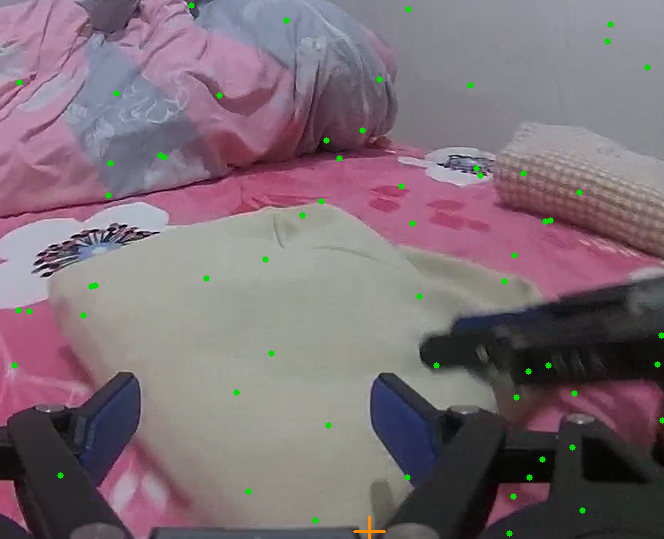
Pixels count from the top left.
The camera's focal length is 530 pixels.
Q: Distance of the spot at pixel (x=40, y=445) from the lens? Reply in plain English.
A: 7.6 cm from the camera.
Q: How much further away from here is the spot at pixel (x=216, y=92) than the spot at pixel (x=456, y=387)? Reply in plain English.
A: 44.9 cm more distance.
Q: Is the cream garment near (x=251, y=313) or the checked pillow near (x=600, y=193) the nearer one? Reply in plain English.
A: Pretty sure it's the cream garment.
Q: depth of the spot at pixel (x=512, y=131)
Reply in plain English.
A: Roughly 153.3 cm.
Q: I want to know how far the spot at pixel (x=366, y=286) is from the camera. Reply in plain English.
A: Approximately 30.3 cm.
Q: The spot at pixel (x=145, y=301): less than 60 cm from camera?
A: yes
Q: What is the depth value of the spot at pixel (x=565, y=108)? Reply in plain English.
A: That's 138.1 cm.
